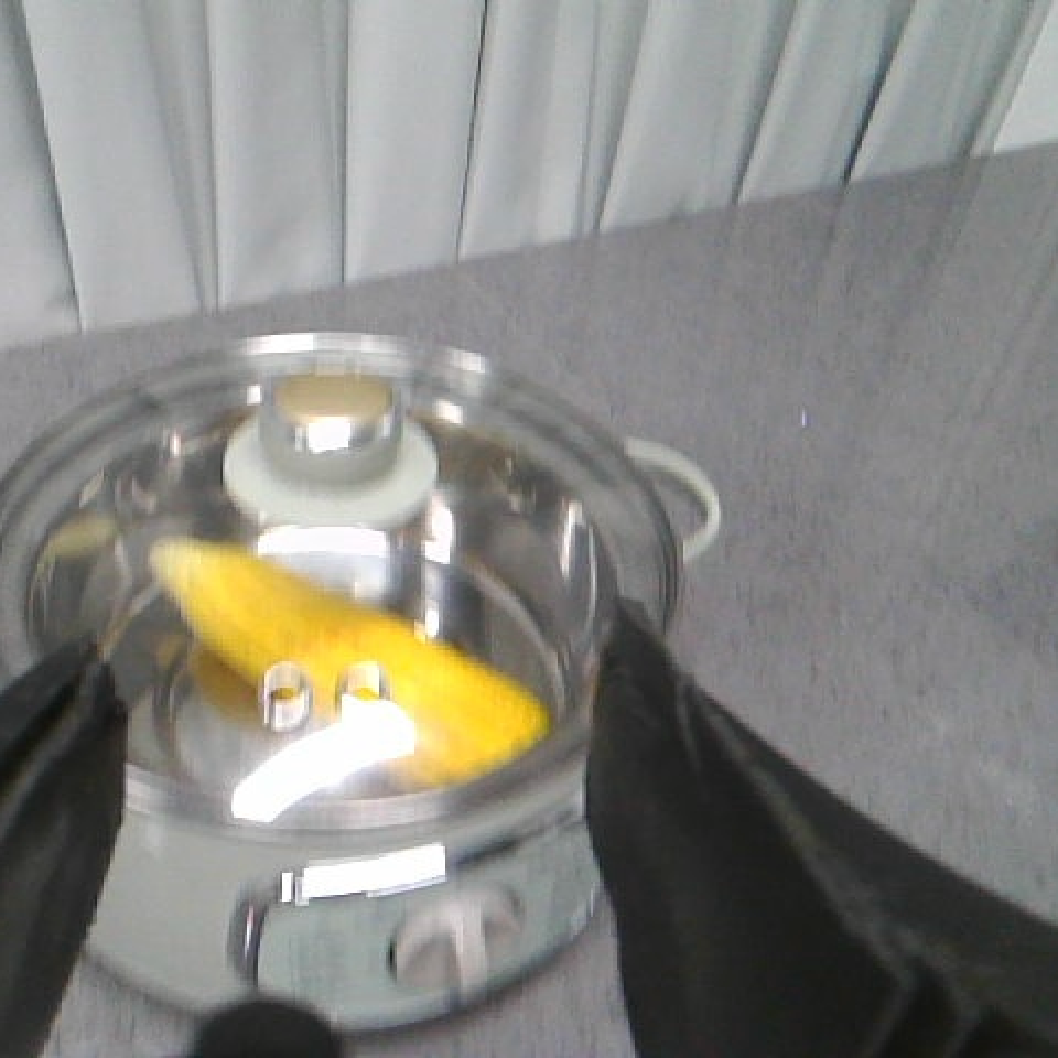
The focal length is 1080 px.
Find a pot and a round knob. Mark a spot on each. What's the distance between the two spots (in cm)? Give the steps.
Pot: pixel (415, 483), depth ≈ 34.9 cm
Round knob: pixel (450, 946), depth ≈ 30.4 cm
Offset across the image ≈ 12.9 cm
Depth offset = 34.9 - 30.4 = 4.5 cm
Total distance = √(offset across the image² + depth offset²) = √(12.9² + 4.5²) = 13.7 cm
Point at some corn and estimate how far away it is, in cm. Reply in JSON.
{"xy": [258, 616], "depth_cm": 40.1}
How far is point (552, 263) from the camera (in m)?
0.814
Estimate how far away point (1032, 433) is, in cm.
65.7
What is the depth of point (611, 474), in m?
0.397
